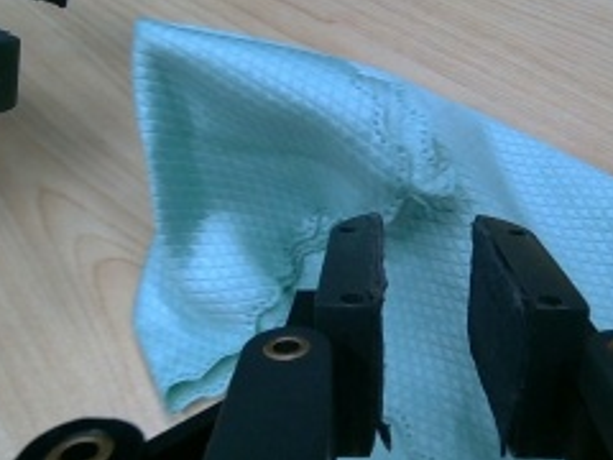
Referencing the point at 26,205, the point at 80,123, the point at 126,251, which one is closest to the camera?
the point at 126,251

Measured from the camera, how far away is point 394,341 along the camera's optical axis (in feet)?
0.457

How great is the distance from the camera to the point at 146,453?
6.3 centimetres

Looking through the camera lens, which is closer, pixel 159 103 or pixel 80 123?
pixel 159 103

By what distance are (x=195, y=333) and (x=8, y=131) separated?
0.136 metres

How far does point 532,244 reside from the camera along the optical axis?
0.283 feet

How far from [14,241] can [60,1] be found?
0.277ft

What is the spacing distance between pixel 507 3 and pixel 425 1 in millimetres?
34

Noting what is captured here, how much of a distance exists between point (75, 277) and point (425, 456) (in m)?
0.123

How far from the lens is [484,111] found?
0.186 m

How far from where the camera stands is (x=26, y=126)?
0.239 m

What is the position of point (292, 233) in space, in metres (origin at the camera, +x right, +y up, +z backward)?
(-0.003, -0.001, -0.159)

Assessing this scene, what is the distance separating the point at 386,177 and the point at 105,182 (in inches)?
4.64

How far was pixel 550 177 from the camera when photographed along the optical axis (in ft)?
0.517

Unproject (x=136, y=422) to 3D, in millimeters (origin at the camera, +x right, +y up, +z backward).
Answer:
(-44, -51, -151)

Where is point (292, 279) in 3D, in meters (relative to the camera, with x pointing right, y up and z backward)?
(-0.003, -0.014, -0.160)

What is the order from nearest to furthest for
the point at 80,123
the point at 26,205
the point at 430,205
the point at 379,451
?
the point at 379,451 → the point at 430,205 → the point at 26,205 → the point at 80,123

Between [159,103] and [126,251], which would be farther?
[126,251]

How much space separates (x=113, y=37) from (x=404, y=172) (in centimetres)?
18.6

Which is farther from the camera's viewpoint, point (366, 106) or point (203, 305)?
point (203, 305)

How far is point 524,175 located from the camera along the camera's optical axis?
0.161 m

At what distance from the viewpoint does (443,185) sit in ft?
0.454

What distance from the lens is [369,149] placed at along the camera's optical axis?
135mm
